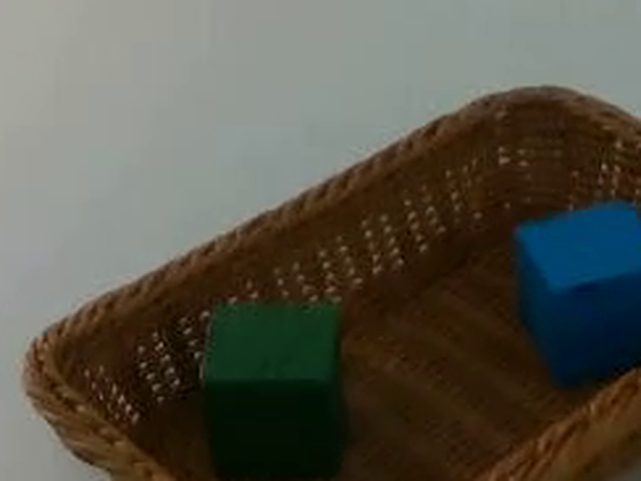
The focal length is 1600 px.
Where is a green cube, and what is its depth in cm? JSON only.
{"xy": [271, 353], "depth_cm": 59.9}
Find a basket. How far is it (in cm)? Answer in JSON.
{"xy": [468, 456], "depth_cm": 63.0}
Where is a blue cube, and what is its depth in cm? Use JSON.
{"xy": [597, 285], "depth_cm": 62.7}
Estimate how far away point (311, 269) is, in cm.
67.9
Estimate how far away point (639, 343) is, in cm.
65.3
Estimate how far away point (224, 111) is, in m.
0.856
